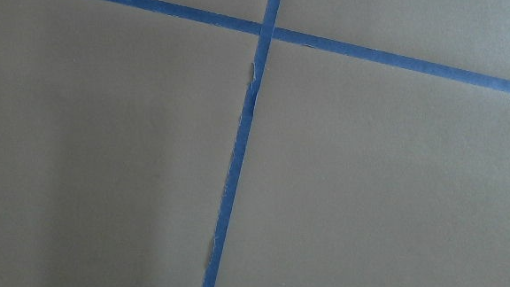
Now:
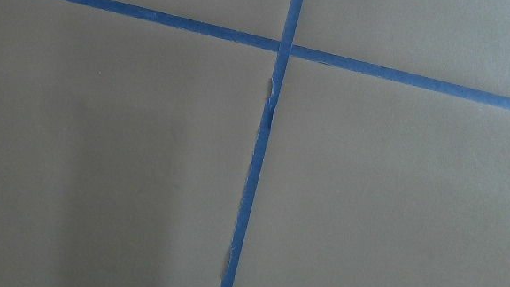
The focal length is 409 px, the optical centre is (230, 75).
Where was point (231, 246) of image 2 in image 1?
[215, 236]
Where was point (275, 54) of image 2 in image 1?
[257, 37]
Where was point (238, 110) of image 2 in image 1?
[219, 96]
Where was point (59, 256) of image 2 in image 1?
[38, 250]
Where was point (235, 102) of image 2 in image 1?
[216, 88]
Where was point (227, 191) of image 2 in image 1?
[209, 180]
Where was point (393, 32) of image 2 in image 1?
[379, 12]
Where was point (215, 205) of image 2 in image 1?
[197, 194]
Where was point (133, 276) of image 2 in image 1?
[114, 268]
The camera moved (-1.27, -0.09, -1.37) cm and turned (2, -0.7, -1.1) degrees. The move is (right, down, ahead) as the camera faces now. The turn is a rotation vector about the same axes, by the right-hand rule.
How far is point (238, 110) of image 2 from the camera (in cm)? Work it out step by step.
Same point in image 1: (219, 96)
Lens distortion: small
Without the rotation = (219, 96) rotated by (-2, 0.7, 1.1) degrees = (223, 110)
Parallax in x = 223 - 238 = -15 px
Pixels from centre = 223 - 230 = -7 px
Depth = (focal length * move right - pixels from centre * move ahead) / parallax = (409 * (-1.27) - (-7) * (-1.37)) / (-15) = (-519.43 - 9.59) / (-15) = -529.02 / (-15) = 35.3 cm
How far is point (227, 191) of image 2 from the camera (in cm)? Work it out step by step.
Same point in image 1: (209, 180)
Lens distortion: small
Without the rotation = (209, 180) rotated by (-2, 0.7, 1.1) degrees = (212, 195)
Parallax in x = 212 - 227 = -15 px
Pixels from centre = 212 - 230 = -18 px
Depth = (focal length * move right - pixels from centre * move ahead) / parallax = (409 * (-1.27) - (-18) * (-1.37)) / (-15) = (-519.43 - 24.66) / (-15) = -544.09 / (-15) = 36.3 cm
